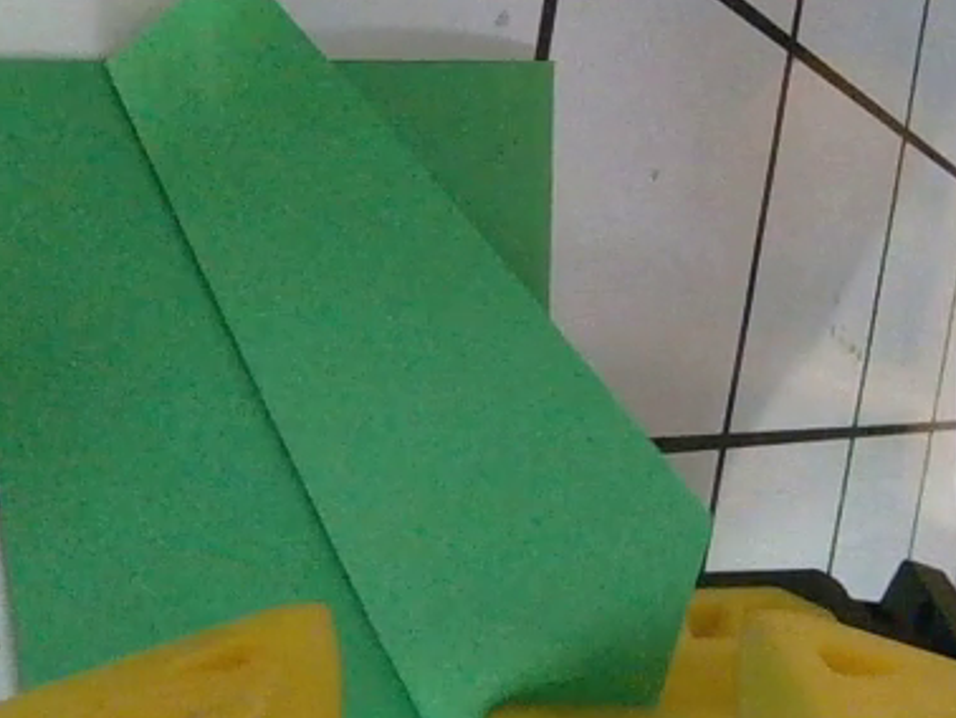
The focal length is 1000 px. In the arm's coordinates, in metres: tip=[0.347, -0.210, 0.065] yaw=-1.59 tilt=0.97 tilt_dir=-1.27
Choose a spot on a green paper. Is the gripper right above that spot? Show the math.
Green paper: pixel (160, 519)
Going straight down, the gripper lands at: (202, 522)
Offset right in the image ≈ -0.004 m
Offset up in the image ≈ 0.002 m
Image right, in the arm's axes = (cos(yaw), sin(yaw)) = (cos(-1.59), sin(-1.59)) = (-0.019, -1.000)
Image up, in the arm's axes = (-sin(yaw), cos(yaw)) = (1.000, -0.019)
Move = offset right · image right + offset up · image up = -0.004 · (-0.019, -1.000) + 0.002 · (1.000, -0.019) = (0.002, 0.004) m
Goal = tip + move = (0.347, -0.210) + (0.002, 0.004) = (0.349, -0.206) m
Distance to move = √(0.002² + 0.004²) = 0.004 m
Lined up (within 0.02 m)? 0.004 < 0.02, so yes
